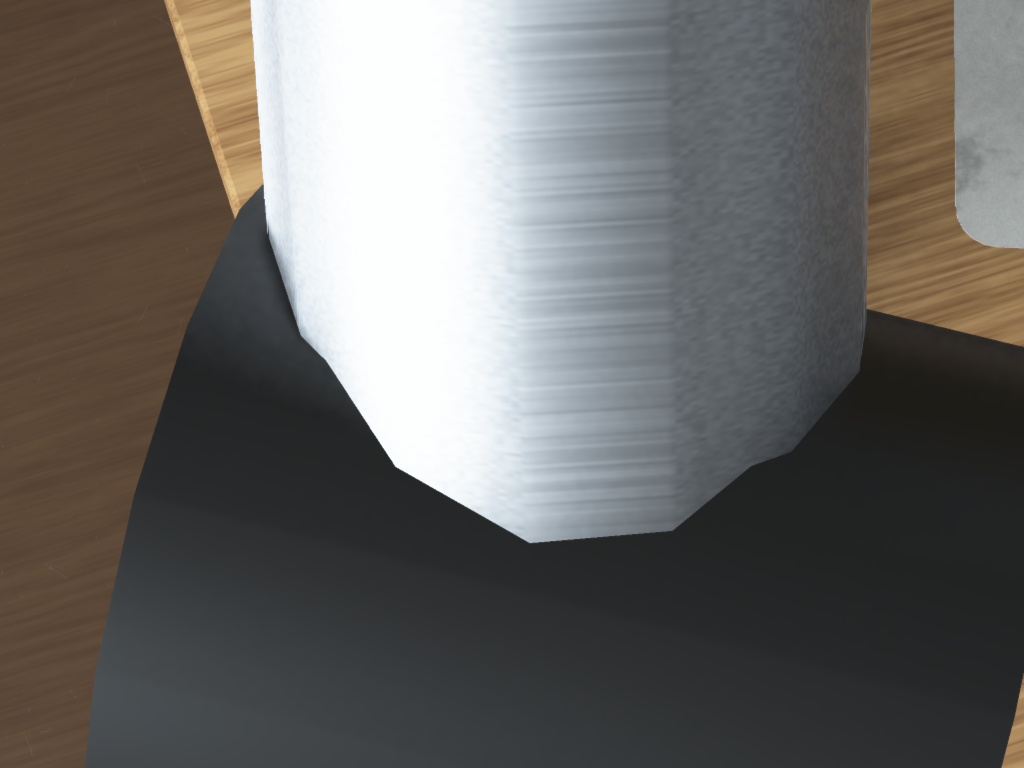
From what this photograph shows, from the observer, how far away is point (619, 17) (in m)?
0.27

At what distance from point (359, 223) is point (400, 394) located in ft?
0.06

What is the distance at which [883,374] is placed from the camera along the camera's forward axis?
0.989 ft

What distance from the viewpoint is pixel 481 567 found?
28.7 centimetres

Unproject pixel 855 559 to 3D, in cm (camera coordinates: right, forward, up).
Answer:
(3.4, 28.7, -1.7)

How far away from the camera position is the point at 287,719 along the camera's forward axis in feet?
0.95

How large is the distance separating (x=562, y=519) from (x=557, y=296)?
24 millimetres

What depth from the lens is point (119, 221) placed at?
5.694ft

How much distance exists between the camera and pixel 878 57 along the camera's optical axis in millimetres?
884

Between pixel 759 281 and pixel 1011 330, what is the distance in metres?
0.59

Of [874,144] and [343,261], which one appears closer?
[343,261]

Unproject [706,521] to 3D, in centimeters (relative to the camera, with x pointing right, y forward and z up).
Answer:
(1.9, 28.9, -1.4)

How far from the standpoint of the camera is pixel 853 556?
28.7 cm

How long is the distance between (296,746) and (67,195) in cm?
147.7

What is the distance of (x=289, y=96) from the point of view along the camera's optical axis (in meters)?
0.28

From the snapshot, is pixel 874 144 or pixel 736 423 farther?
pixel 874 144

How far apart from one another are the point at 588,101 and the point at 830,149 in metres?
0.03

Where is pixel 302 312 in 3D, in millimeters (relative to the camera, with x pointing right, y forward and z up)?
(-21, 294, 7)

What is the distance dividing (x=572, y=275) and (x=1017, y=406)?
5.4cm

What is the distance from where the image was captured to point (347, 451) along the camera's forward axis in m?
0.29
